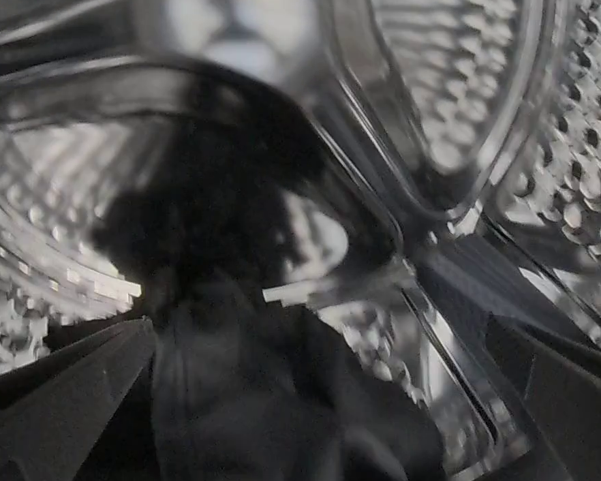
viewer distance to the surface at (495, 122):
0.262 m
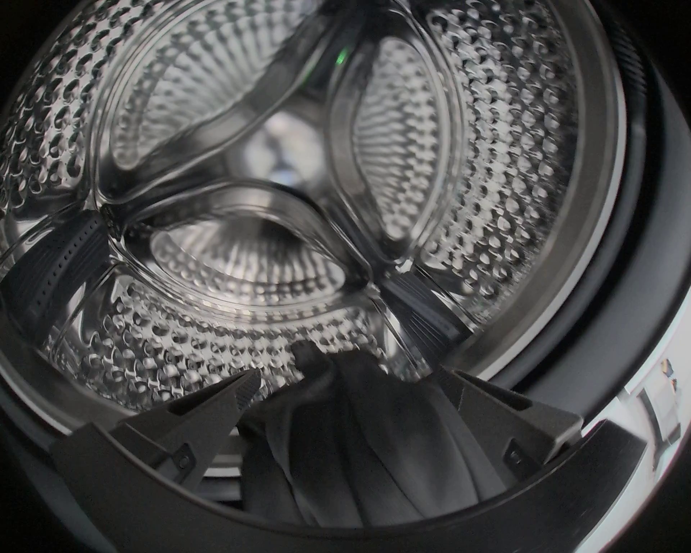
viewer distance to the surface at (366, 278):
0.312 m
